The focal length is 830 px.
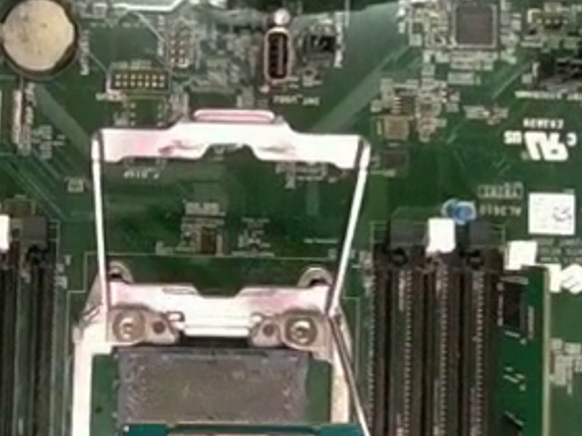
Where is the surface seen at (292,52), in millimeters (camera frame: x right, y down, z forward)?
(0, -44, 219)

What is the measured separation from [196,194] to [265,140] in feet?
0.174

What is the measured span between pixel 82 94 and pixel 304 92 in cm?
6.2

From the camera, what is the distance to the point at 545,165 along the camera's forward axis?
24.2 cm

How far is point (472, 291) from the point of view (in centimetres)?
23.3

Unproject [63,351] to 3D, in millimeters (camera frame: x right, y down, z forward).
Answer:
(-62, 36, 220)

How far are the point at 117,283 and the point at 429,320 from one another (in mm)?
85

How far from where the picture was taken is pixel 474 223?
22.0 cm

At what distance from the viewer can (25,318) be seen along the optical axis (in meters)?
0.218

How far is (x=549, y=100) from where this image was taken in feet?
0.796

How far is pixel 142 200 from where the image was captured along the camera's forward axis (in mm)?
225

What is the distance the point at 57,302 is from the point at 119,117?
0.176 ft

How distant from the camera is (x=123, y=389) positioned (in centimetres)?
22.1

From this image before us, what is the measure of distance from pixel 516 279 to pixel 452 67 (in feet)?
0.204

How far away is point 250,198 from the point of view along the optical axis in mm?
230

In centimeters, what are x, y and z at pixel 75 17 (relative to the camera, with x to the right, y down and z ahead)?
(-6.0, -5.6, 22.3)

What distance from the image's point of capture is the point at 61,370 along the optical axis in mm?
220

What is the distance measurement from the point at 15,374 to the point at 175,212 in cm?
6.2
